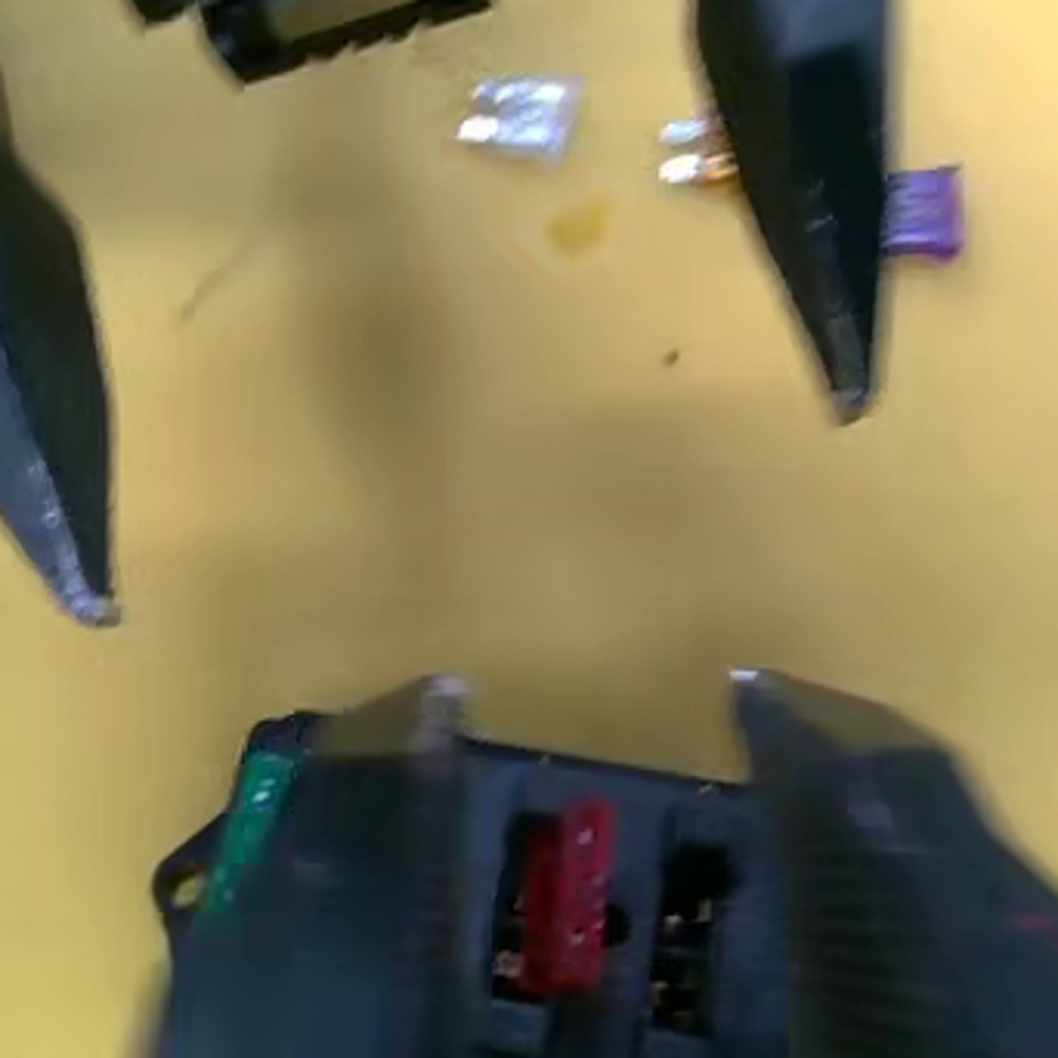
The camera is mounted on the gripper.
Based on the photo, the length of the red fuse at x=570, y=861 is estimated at 0.020 m.
